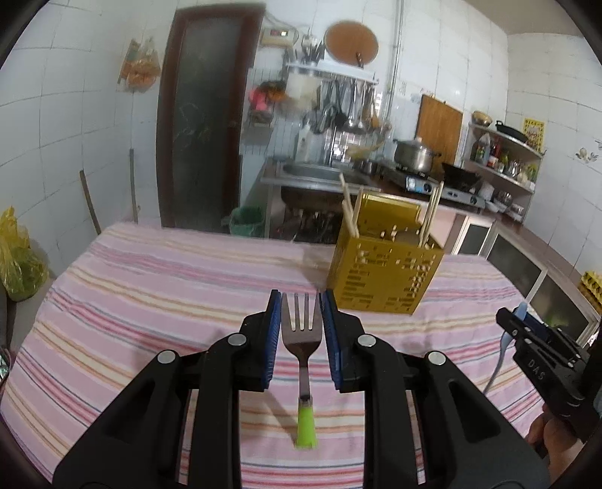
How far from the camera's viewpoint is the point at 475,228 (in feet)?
3.939

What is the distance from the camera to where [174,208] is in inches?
62.76

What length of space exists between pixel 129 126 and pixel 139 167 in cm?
33.6

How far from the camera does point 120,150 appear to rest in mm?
1170

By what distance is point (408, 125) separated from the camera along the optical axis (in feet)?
4.590

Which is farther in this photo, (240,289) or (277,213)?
(277,213)

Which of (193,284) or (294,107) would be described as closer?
(193,284)

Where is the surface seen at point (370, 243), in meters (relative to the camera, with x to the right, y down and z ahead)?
(0.090, 0.006, 0.291)

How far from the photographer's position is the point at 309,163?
1403 millimetres

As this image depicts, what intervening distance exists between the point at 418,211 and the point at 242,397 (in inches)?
14.30

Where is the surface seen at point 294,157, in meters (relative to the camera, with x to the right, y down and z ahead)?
(-0.045, -0.539, 1.458)

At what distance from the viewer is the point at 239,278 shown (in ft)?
1.209

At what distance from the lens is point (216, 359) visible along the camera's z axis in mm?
65

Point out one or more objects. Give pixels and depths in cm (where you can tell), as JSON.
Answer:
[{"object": "yellow-green bag", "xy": [19, 259]}, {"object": "dark door", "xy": [203, 124], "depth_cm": 132.8}, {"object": "fork", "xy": [302, 331], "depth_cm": 11.2}, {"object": "yellow perforated utensil holder", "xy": [384, 274], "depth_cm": 31.4}]

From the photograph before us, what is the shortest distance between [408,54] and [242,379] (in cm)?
191.0

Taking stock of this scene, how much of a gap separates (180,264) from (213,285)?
8.4cm

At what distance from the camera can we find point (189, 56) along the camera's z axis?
41.95 inches

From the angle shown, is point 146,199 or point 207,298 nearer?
point 207,298
